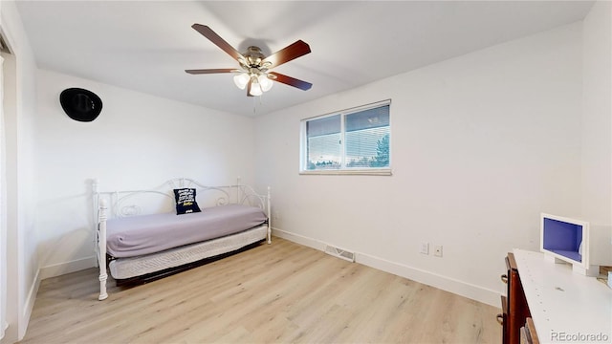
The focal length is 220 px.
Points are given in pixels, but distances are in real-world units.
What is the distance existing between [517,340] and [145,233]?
2.88 meters

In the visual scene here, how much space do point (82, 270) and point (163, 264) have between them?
1088 millimetres

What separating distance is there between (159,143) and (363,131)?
2.89m

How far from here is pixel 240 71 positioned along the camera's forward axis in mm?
1875

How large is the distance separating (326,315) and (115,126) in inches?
130

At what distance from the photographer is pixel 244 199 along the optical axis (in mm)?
4199

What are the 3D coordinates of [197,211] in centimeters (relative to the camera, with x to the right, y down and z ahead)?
(-155, 57, 314)

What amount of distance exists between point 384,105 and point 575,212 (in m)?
1.80

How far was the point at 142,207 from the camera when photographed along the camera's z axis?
3020mm

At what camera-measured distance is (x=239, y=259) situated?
284 cm

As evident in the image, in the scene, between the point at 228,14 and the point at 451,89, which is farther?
the point at 451,89

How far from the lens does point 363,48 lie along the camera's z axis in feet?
6.29

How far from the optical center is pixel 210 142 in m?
3.72

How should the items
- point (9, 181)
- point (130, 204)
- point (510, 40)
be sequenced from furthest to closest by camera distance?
point (130, 204)
point (510, 40)
point (9, 181)

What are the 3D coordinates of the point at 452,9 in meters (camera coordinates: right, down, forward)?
(0.97, -1.07, 1.45)

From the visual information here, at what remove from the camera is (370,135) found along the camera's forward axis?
9.11ft

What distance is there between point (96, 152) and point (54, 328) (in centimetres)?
190

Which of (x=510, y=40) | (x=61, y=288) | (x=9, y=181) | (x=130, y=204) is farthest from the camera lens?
(x=130, y=204)

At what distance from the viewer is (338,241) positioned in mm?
2969

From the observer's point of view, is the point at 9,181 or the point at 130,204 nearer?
the point at 9,181

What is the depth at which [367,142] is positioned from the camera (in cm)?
281

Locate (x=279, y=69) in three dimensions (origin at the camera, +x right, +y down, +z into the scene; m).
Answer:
(-0.28, -1.08, 2.30)

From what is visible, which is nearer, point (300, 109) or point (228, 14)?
point (228, 14)
